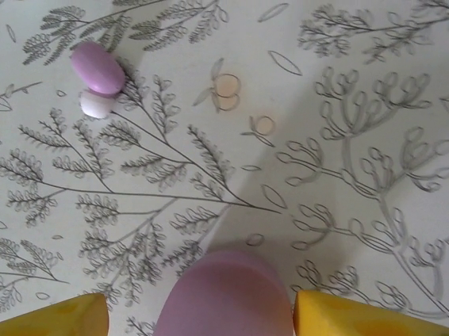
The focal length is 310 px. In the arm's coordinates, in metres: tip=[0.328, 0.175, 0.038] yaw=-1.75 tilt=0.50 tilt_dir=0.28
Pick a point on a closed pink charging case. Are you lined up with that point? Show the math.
Closed pink charging case: at (219, 320)
Going straight down, the gripper lands at: (201, 308)
Offset right in the picture ≈ 0.005 m
Offset up in the picture ≈ -0.002 m
Picture right, in the arm's axes = (cos(yaw), sin(yaw)) = (cos(-1.75), sin(-1.75)) = (-0.178, -0.984)
Picture up, in the arm's axes = (-sin(yaw), cos(yaw)) = (0.984, -0.178)
Move = offset right × picture right + offset up × picture up = 0.005 × (-0.178, -0.984) + (-0.002) × (0.984, -0.178) = (-0.003, -0.005) m
Target = tip + move = (0.328, 0.175) + (-0.003, -0.005) = (0.325, 0.170) m
Distance to move = √((-0.003)² + (-0.005)²) = 0.006 m
Lined up (within 0.02 m)? 0.006 < 0.02, so yes
